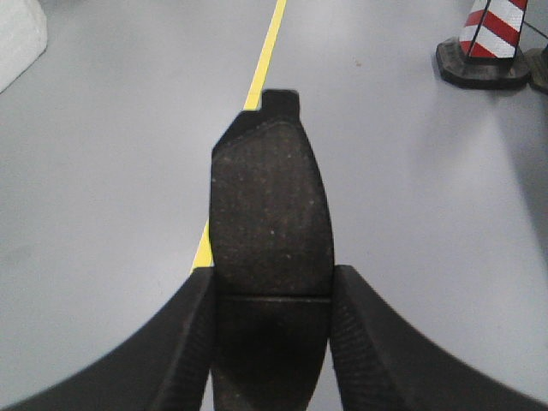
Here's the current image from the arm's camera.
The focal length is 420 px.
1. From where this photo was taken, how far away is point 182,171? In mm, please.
1578
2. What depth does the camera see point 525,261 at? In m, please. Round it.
1.27
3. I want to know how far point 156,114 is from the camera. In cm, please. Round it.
177
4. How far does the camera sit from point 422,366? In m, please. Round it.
0.07
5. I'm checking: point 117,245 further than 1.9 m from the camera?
no
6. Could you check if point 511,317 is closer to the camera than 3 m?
yes
